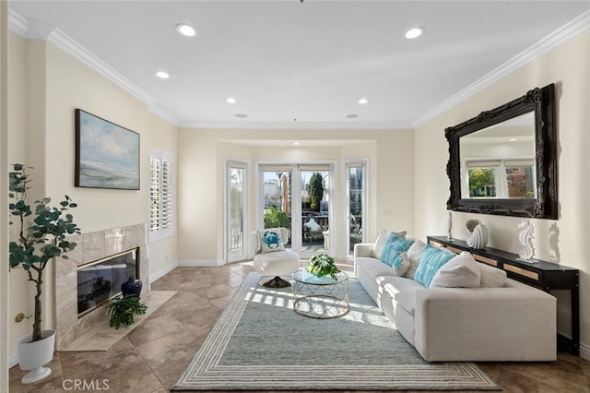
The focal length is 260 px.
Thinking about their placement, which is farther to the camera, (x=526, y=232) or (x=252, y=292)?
(x=252, y=292)

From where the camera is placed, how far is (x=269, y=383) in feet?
6.59

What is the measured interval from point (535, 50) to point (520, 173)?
49.9 inches

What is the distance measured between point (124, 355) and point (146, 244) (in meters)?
1.87

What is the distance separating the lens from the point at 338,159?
6.20 metres

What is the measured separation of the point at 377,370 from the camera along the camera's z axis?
2.15m

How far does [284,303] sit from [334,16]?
10.8 ft

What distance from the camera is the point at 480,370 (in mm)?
2146

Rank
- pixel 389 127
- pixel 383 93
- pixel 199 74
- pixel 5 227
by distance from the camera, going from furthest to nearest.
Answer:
pixel 389 127, pixel 383 93, pixel 199 74, pixel 5 227

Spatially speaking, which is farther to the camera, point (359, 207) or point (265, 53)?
point (359, 207)

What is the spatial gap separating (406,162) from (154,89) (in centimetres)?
472

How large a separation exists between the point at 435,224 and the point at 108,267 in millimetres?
5015

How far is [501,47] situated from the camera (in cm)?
271

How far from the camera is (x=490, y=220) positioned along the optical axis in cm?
338

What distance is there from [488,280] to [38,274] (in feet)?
13.3

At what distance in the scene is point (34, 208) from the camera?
7.90 ft

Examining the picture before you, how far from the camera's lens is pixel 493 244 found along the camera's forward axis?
332 cm

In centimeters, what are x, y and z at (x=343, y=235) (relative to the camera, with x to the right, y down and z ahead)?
(113, 91, 612)

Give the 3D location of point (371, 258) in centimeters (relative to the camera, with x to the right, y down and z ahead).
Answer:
(125, 101, 427)

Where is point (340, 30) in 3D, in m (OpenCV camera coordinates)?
(0.42, -1.52, 2.41)

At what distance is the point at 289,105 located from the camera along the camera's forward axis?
4355 millimetres

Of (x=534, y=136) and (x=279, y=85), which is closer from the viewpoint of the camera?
(x=534, y=136)

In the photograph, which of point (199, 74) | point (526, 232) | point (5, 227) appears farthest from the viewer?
point (199, 74)
